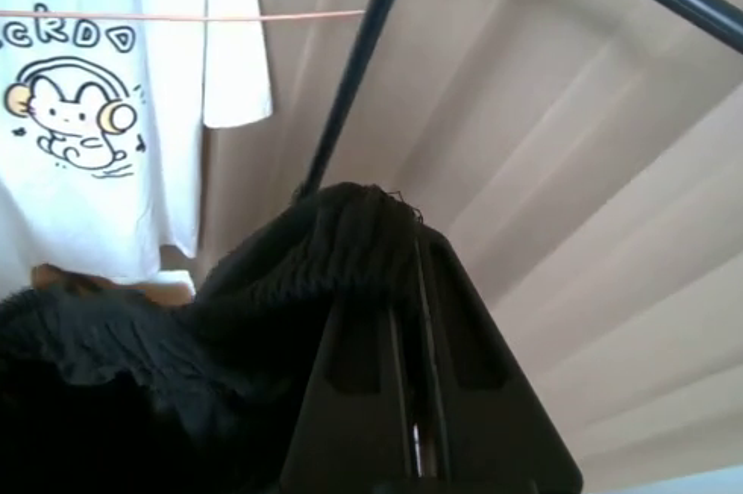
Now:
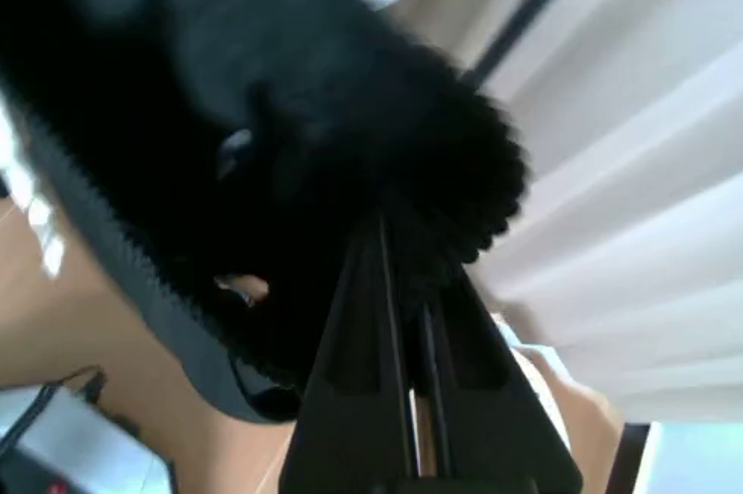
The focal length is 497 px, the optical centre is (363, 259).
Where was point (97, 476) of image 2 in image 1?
out of view
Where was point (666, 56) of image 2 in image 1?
[489, 142]
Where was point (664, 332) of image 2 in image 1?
[565, 392]
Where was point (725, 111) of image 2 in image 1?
[546, 183]
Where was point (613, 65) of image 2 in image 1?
[454, 153]
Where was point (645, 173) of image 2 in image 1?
[504, 242]
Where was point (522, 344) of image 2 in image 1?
hidden
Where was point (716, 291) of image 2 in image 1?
[591, 344]
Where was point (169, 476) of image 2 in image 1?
out of view
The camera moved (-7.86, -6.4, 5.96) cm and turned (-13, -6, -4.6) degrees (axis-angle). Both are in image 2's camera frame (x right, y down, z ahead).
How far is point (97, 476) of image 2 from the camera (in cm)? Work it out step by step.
Same point in image 1: out of view, so can't triangulate
Estimated depth ~ 79.4 cm
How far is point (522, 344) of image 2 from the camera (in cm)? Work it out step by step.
Same point in image 1: hidden, so can't triangulate
Estimated depth ~ 138.6 cm
